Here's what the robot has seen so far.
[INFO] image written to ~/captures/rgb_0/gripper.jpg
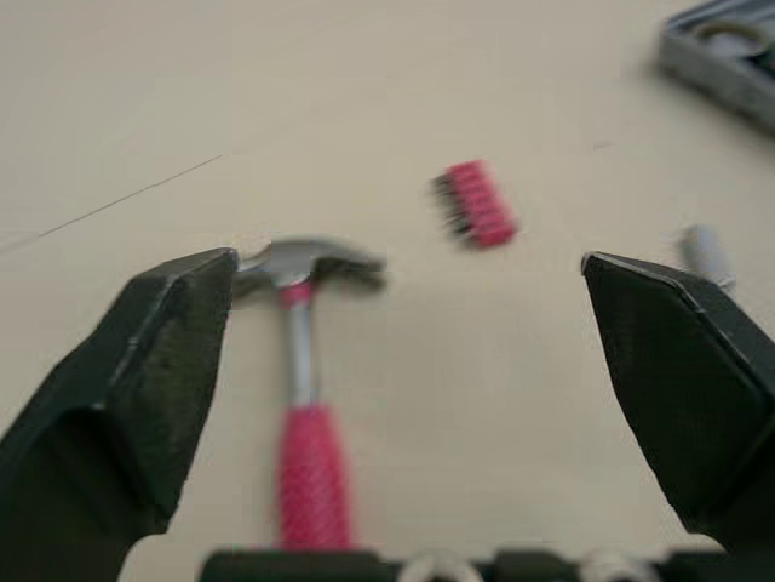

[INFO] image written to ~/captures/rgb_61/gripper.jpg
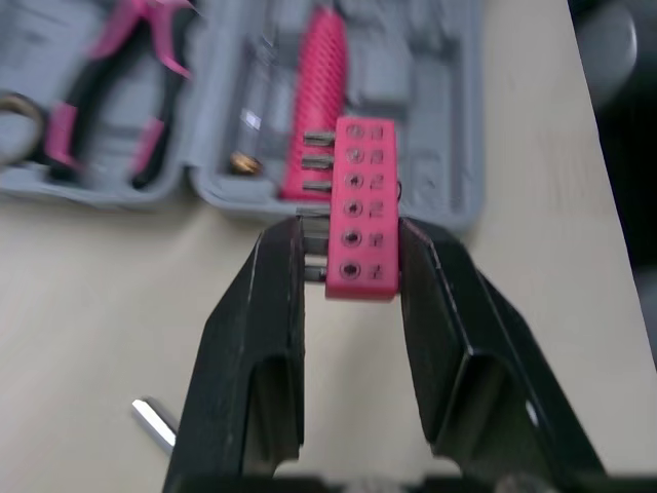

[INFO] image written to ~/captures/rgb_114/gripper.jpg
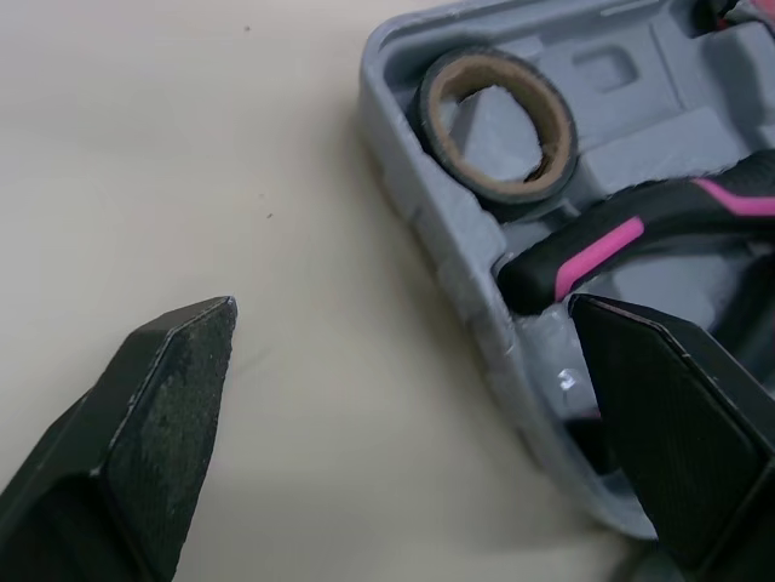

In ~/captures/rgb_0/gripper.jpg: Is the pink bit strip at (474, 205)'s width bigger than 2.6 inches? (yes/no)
No
